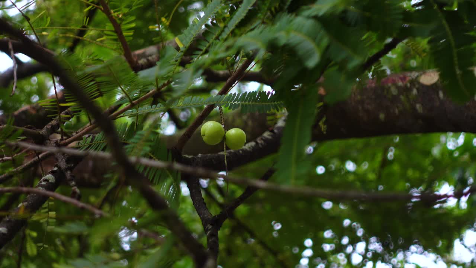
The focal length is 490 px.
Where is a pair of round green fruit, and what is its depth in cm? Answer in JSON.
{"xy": [218, 133], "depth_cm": 54.5}
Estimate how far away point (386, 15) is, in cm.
37.2
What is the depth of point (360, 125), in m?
0.76
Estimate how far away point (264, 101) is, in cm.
46.1
